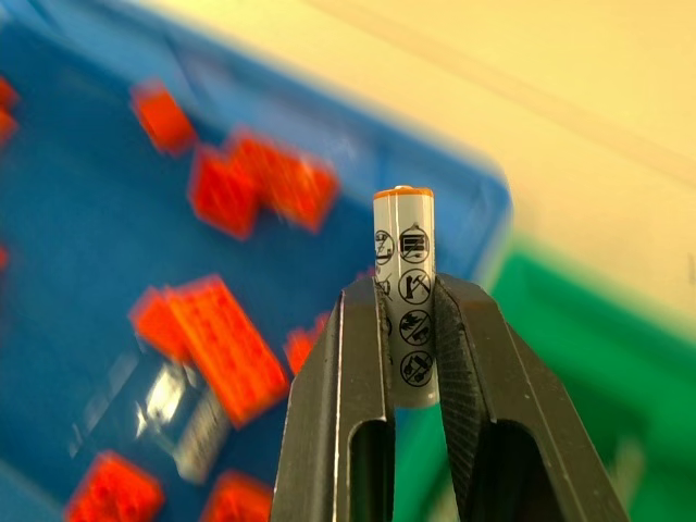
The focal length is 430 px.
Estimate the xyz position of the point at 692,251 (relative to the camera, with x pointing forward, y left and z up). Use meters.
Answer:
(0.221, -0.183, 0.005)

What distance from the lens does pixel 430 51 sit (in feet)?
0.88

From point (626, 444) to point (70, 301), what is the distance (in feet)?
0.91

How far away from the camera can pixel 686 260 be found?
0.722 ft

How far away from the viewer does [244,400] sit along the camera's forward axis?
0.637ft

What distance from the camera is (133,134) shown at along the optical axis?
25.1 cm

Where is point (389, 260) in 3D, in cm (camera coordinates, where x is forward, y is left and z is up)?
(9.3, -1.0, 0.0)

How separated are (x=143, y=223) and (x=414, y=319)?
0.632 feet

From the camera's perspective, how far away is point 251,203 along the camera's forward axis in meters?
0.23

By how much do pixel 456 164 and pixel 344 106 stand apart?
0.196 ft

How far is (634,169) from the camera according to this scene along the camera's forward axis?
23.8cm

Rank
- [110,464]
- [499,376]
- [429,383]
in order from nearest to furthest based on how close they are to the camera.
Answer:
[499,376] < [429,383] < [110,464]

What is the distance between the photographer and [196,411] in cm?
20.0

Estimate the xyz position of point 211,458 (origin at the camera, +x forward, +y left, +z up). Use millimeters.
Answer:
(193, 59, -90)

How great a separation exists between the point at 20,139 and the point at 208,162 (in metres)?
0.13

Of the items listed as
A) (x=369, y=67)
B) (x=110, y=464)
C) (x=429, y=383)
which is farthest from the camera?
(x=369, y=67)

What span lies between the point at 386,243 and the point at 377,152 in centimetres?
13.8

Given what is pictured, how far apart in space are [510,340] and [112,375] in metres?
0.20

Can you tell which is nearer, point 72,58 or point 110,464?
point 110,464

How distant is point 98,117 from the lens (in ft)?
0.84

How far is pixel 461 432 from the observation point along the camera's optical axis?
2.66 inches

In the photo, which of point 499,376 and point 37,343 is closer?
point 499,376
